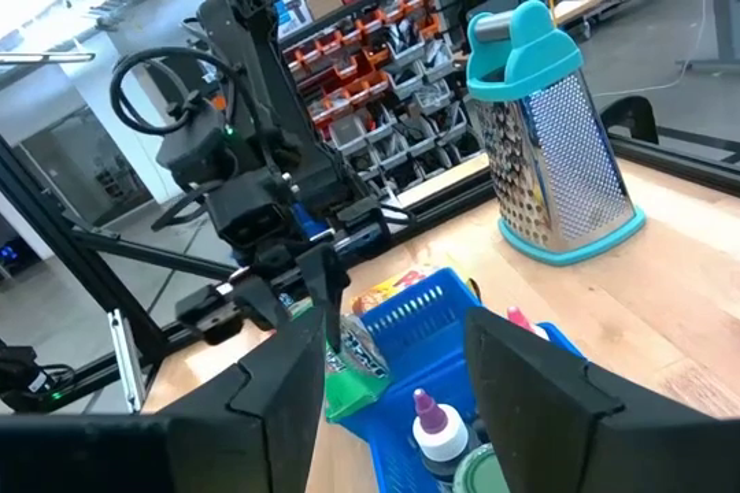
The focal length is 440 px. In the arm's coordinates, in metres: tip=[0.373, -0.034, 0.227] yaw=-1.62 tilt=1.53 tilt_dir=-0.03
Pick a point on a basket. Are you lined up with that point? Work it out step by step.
Basket: pixel (417, 322)
Going straight down, the gripper lands: below the image
Error right in the image: about -0.029 m
Error up in the image: about 0.272 m
Image right, in the arm's axes = (cos(yaw), sin(yaw)) = (cos(-1.62), sin(-1.62)) = (-0.049, -0.999)
Image up, in the arm's axes = (-sin(yaw), cos(yaw)) = (0.999, -0.049)
Move = error right * image right + error up * image up = -0.029 * (-0.049, -0.999) + 0.272 * (0.999, -0.049) = (0.273, 0.016) m
Target = tip + move = (0.373, -0.034) + (0.273, 0.016) = (0.646, -0.018) m
Length of the move = sqrt(0.273^2 + 0.016^2) = 0.273 m
Lined up (within 0.02 m)? 0.273 >= 0.02, so no
